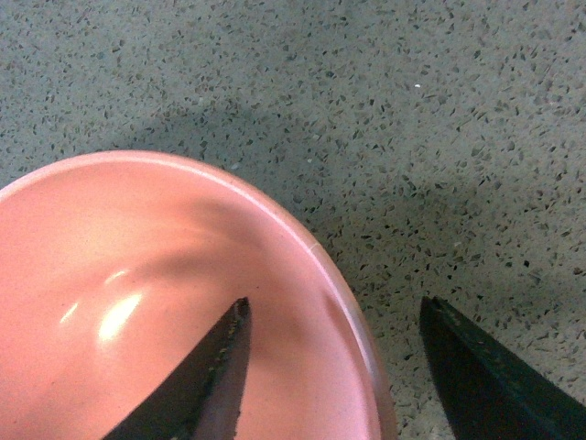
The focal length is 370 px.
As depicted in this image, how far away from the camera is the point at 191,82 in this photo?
150 mm

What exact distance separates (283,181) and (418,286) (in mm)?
61

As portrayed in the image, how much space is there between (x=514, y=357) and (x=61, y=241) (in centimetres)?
12.7

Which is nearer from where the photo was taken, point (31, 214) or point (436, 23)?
point (31, 214)

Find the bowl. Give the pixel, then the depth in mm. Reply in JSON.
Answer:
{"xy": [138, 230], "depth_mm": 122}

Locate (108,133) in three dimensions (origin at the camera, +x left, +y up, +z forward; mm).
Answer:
(80, 40, 157)

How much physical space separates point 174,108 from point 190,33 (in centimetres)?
3.3

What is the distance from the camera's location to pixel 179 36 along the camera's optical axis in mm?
154

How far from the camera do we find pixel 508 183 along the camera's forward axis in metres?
0.119

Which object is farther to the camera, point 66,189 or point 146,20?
point 146,20

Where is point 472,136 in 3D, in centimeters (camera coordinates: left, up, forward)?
(-6.1, 3.0, 12.3)

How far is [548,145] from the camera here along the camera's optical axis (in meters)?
0.118

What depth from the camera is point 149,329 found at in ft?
0.445

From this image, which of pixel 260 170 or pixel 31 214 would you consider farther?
pixel 260 170

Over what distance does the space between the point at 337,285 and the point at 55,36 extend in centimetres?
18.4

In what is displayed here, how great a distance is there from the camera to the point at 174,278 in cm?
13.4

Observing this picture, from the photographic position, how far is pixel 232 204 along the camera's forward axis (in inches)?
3.53

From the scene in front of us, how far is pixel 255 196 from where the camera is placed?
8.0 cm
